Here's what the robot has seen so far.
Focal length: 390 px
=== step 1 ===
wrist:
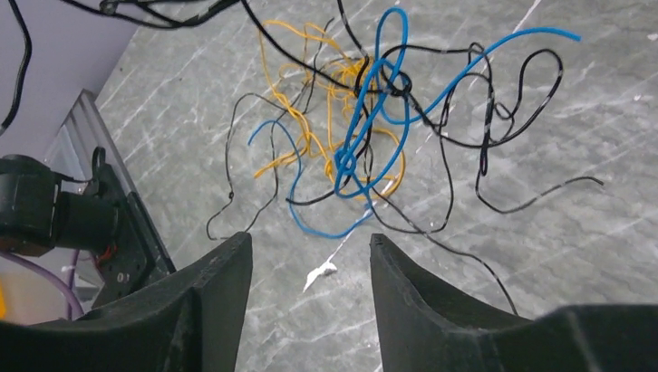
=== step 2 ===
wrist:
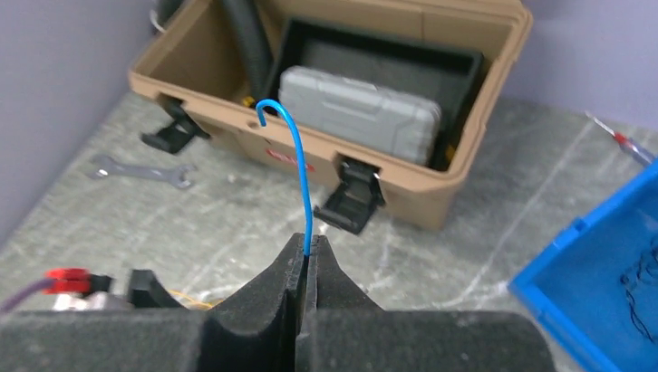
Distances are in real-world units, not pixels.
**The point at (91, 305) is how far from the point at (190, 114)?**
approx. 280mm

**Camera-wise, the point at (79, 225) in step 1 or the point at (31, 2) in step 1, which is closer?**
the point at (79, 225) in step 1

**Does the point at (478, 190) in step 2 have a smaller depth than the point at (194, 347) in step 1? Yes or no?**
no

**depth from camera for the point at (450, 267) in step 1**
approx. 244mm

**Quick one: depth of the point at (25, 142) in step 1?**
approx. 626mm

